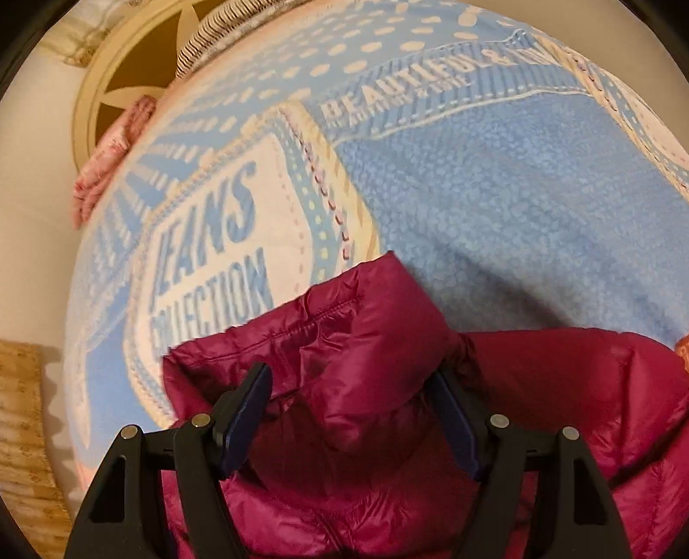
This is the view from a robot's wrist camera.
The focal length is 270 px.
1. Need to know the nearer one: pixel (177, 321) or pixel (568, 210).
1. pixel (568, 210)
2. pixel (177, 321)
1. pixel (568, 210)
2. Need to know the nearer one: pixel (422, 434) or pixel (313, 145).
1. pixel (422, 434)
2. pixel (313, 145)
1. pixel (422, 434)
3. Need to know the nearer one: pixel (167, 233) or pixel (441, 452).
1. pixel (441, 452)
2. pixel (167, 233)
1. pixel (441, 452)
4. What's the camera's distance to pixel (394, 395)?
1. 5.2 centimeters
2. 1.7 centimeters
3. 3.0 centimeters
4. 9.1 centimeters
4. 9.1 centimeters
